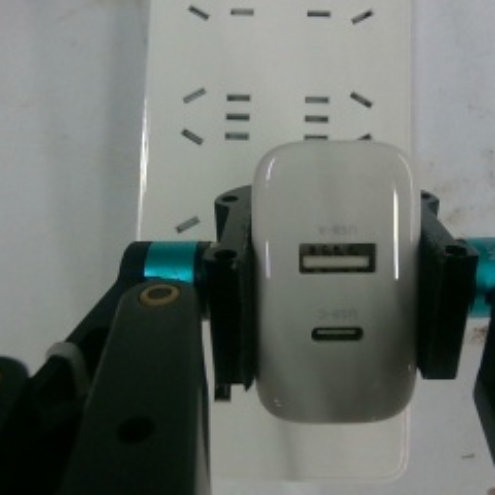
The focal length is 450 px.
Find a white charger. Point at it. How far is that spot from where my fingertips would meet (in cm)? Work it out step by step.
Where the fingertips would meet: at (321, 272), depth ≈ 11.2 cm
White charger: at (337, 192), depth ≈ 9.4 cm
Forward = object depth − fingertip depth = 9.4 − 11.2 = -1.8 cm
Right of the fingertips ≈ 0.2 cm
Down from the fingertips ≈ -1.8 cm
Straight-line distance = √(forward² + right² + down²) = √((-1.8)² + 0.2² + (-1.8)²) = 2.6 cm
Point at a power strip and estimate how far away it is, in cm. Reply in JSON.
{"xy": [275, 73], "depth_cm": 14.5}
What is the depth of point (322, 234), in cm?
9.3
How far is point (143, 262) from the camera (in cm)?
9.1
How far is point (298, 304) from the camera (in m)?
0.09
